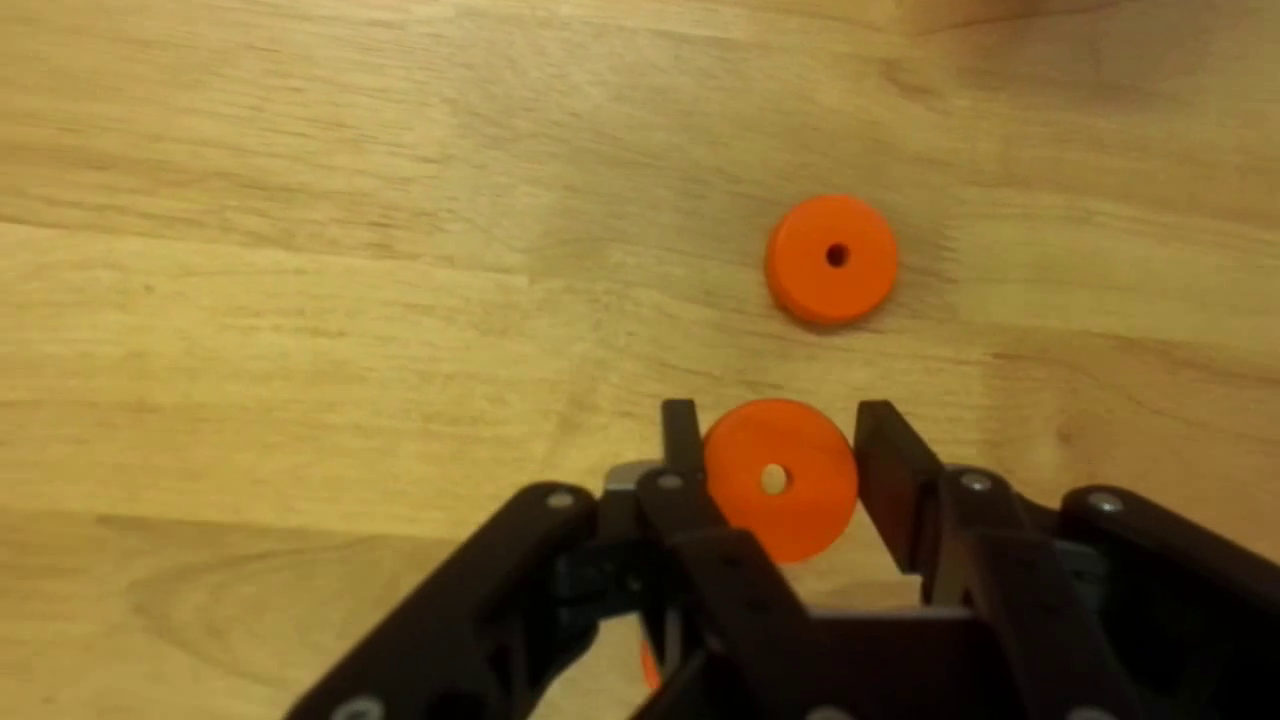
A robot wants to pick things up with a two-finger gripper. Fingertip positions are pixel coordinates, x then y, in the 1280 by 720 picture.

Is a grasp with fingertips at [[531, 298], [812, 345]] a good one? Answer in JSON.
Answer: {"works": false, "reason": "slips"}

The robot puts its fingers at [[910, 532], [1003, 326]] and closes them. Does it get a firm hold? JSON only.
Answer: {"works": false, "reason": "misses"}

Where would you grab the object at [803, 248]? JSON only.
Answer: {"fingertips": [[773, 176], [874, 350]]}

